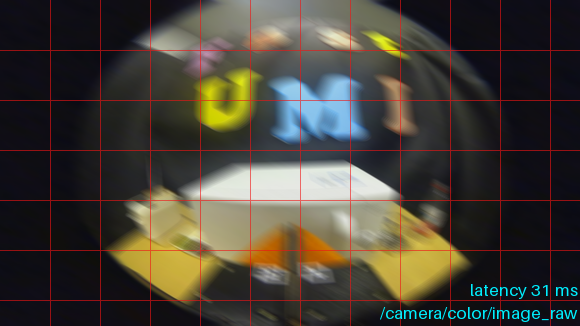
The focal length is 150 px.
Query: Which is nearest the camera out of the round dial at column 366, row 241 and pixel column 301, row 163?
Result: round dial at column 366, row 241
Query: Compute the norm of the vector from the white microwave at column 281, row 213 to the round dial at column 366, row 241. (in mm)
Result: 170
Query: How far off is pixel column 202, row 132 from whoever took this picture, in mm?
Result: 596
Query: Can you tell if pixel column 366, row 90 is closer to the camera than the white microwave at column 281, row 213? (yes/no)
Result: No.
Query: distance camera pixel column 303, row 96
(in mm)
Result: 529
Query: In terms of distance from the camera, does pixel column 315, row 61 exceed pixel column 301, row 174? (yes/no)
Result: Yes.
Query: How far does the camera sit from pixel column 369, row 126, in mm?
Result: 515
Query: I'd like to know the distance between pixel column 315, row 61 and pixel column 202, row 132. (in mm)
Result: 648
